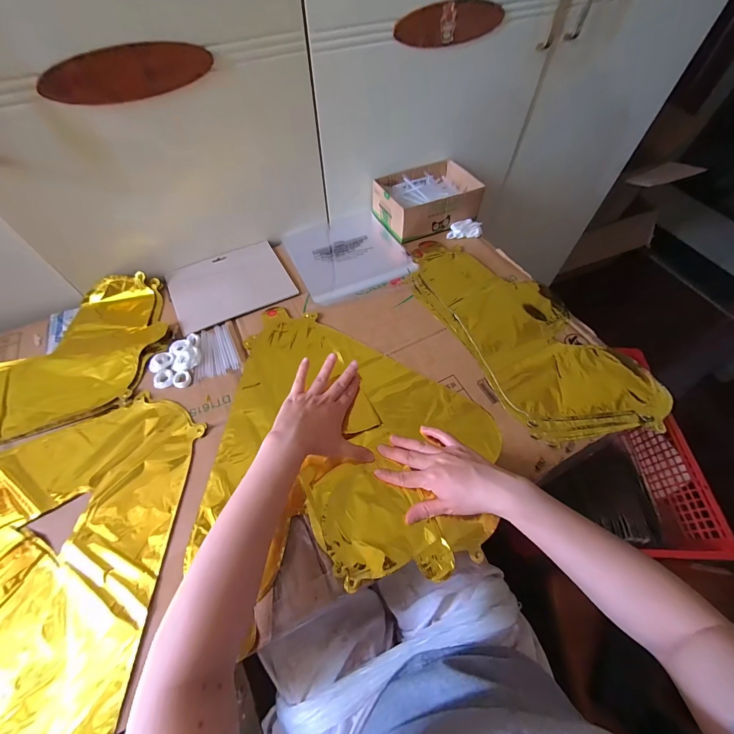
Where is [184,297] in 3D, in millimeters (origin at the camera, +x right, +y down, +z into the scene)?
(-317, -120, 573)

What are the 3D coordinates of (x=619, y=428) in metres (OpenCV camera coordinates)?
(0.341, 0.083, 0.446)

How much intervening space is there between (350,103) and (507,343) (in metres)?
0.518

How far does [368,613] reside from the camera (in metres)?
0.522

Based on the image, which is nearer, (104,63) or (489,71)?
(104,63)

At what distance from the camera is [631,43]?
1000 millimetres

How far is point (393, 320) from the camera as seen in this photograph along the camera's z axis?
53.8cm

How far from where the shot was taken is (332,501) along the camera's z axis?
0.394 metres

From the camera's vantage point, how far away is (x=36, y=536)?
0.373m

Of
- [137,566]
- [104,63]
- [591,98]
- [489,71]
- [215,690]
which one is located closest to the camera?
[215,690]

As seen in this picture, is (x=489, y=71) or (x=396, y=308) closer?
(x=396, y=308)

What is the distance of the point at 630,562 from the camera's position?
309 mm

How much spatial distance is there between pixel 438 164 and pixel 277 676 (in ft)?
3.074

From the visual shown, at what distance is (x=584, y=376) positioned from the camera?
18.69 inches

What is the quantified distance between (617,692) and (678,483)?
17.00 inches

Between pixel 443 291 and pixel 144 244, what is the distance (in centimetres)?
52.2

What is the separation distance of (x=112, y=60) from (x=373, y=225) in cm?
46.1

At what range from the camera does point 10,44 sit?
0.401m

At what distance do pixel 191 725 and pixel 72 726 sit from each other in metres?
0.199

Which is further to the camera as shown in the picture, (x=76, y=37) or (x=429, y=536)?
(x=76, y=37)

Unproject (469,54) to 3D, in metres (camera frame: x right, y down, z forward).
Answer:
(0.187, -0.566, 0.598)

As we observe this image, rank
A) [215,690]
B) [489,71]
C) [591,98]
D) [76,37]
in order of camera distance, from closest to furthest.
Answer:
[215,690] < [76,37] < [489,71] < [591,98]

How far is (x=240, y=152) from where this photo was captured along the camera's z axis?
591mm
